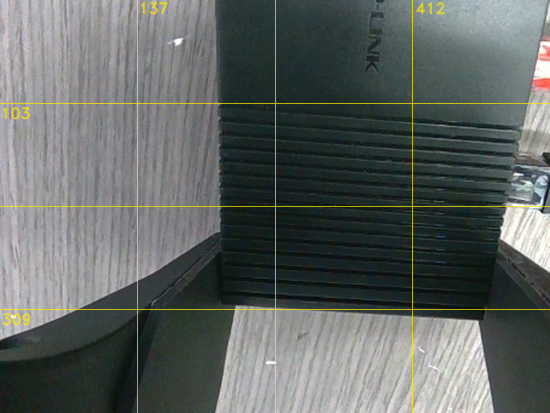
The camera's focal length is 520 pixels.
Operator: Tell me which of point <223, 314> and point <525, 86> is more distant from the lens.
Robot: Point <223, 314>
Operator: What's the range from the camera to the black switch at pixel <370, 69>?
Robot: About 0.102 meters
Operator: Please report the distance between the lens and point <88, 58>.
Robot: About 0.134 meters
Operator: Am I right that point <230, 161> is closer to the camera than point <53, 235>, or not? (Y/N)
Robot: Y
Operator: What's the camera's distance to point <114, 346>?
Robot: About 0.080 meters
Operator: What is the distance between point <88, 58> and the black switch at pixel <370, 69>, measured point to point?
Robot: About 0.072 meters
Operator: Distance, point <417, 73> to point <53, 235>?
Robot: About 0.112 meters
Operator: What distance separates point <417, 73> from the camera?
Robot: About 0.101 meters
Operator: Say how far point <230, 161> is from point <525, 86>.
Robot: About 0.064 meters
